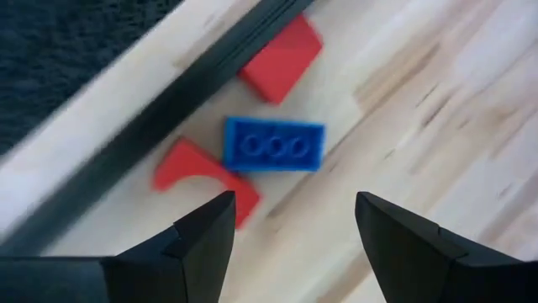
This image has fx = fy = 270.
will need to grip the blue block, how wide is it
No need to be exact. 0.03 meters
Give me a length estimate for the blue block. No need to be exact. 0.07 meters
